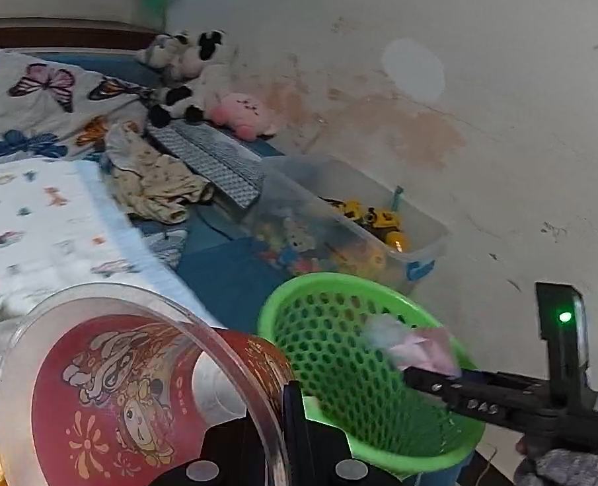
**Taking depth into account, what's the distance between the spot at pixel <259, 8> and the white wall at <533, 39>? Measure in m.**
Approximately 0.904 meters

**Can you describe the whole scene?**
A gripper holds a red cup-like container with cartoon designs and a clear rim, while another black gripper on the right is over a green plastic basket with something pink and white at its jaws. Behind them are a clear plastic bin of toys and a bed with patterned bedding, a crumpled cloth and stuffed animals. The pale wall alongside has stained and peeling patches.

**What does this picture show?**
It shows two black grippers working near a bed, one with a red cartoon-printed container and the other over a green basket, with a bin of toys and some stuffed animals behind them.

